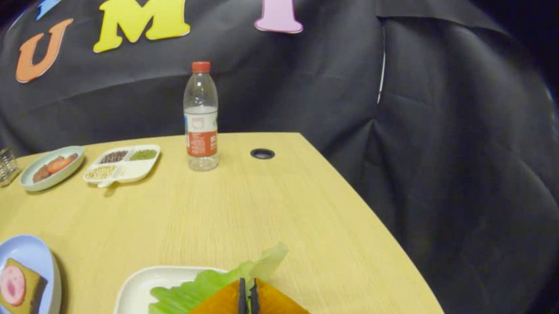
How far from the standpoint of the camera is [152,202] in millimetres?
298

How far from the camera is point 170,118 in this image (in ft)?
2.13

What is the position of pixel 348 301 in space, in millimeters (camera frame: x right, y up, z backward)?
(82, -173, -170)

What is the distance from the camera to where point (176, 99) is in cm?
63.0

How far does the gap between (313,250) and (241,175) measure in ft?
0.71

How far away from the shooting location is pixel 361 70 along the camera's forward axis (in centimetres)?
72.1

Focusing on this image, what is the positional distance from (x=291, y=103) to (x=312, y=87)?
0.348 feet

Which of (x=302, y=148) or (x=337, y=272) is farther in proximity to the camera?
(x=302, y=148)

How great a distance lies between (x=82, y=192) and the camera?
282 mm

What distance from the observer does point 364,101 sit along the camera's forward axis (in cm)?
77.1

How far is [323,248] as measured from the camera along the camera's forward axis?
248 millimetres

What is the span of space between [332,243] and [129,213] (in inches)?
12.19

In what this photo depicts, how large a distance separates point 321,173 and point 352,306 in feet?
1.02

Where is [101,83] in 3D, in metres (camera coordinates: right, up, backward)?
(-0.589, 0.333, -0.494)

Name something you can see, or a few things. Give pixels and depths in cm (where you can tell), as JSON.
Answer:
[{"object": "white tray", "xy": [133, 305], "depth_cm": 12.2}, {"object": "blue plate", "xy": [26, 256]}, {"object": "leafy greens", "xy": [199, 294]}]

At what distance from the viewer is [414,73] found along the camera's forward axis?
1.847ft

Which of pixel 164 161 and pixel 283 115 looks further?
pixel 283 115

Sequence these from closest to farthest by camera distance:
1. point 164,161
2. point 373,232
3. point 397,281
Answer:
point 397,281
point 373,232
point 164,161
